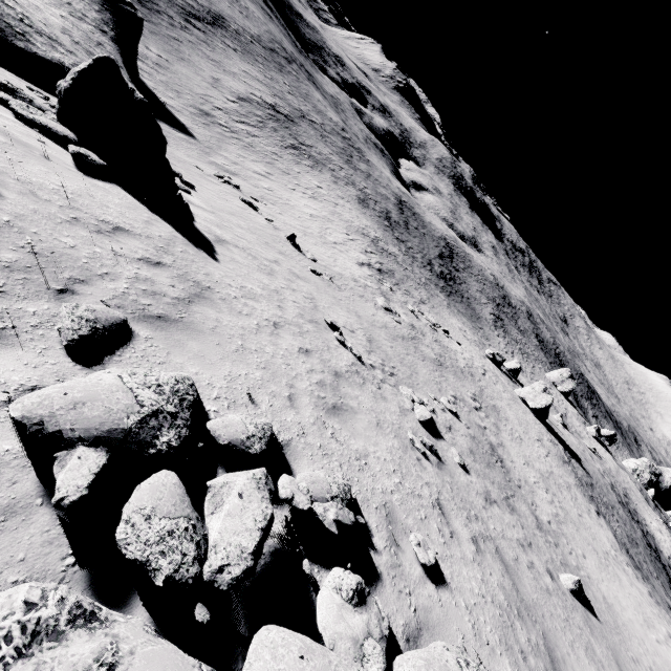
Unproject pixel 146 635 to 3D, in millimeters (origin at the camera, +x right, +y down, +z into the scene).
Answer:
(-1337, 2123, 2371)

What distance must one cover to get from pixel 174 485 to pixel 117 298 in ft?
11.8

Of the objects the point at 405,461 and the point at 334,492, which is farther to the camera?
the point at 405,461

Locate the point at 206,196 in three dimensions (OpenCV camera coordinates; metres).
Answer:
(-6.30, -6.75, 16.31)

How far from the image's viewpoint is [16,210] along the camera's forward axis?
5.51 metres

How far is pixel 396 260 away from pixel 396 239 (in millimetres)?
12978

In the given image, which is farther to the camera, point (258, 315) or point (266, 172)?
point (266, 172)

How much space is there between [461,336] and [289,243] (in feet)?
87.3

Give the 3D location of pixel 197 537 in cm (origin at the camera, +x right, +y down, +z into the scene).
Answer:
(-132, 194, 322)

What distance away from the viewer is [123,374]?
4148 mm

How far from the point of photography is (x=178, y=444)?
12.8 ft

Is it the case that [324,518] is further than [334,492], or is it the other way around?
[334,492]

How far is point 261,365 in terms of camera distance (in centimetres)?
701

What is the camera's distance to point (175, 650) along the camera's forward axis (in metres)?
2.41

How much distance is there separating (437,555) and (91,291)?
23.8 feet

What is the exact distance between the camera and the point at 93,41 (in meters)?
22.1

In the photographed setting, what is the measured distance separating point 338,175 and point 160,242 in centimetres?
4867

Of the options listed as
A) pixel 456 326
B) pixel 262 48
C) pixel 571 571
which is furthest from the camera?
pixel 262 48

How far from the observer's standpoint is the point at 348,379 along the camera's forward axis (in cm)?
972

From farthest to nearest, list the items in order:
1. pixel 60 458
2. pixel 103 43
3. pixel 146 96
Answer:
pixel 146 96 > pixel 103 43 > pixel 60 458

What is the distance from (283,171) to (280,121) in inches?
692

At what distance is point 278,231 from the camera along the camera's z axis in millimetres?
20422

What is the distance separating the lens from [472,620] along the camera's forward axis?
201 inches
